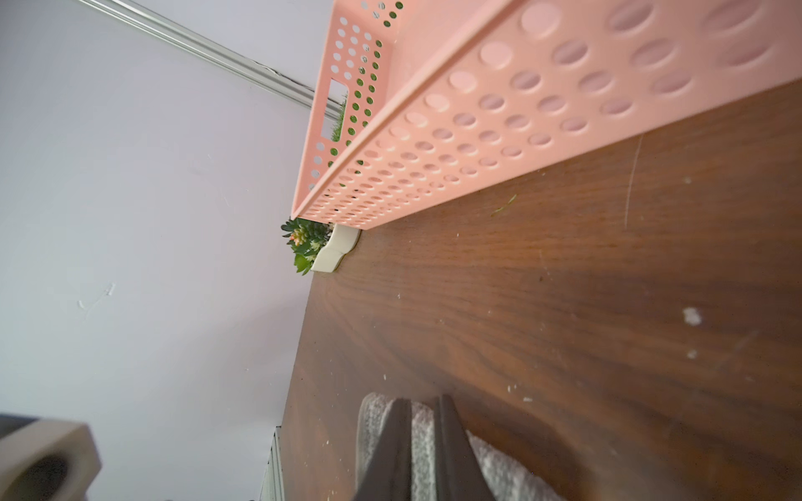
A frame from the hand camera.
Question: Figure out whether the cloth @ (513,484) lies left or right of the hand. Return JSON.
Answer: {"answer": "right"}

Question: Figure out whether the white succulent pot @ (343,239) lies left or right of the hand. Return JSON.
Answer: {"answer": "left"}

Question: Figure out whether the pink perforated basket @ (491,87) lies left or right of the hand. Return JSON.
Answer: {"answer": "right"}

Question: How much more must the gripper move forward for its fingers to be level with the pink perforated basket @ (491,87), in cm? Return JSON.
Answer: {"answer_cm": 4.7}

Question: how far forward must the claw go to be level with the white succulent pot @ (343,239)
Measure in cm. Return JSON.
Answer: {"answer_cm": 29.4}

